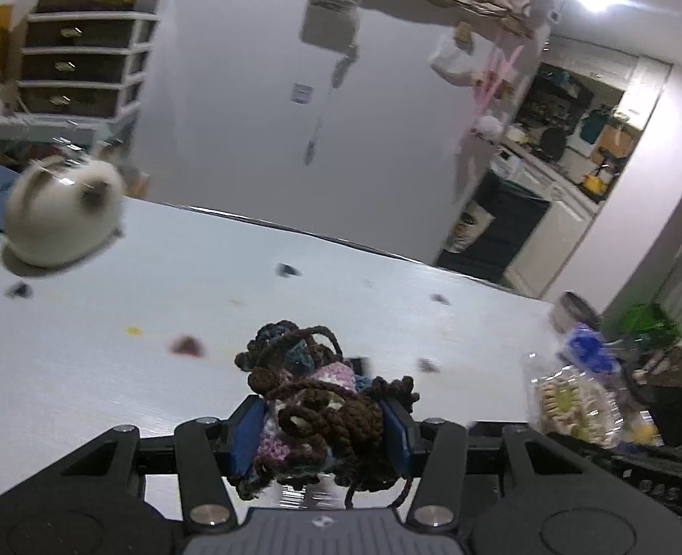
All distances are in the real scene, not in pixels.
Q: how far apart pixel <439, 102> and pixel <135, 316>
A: 41.5 inches
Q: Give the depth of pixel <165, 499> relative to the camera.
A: 9.0 inches
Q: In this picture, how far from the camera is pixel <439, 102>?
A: 41.9 inches
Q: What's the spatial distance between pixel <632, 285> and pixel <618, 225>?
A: 13.0 inches
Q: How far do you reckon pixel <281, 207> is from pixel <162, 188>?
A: 15.6 inches
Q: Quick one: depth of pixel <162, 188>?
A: 43.8 inches
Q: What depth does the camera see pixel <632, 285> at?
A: 60.4 inches
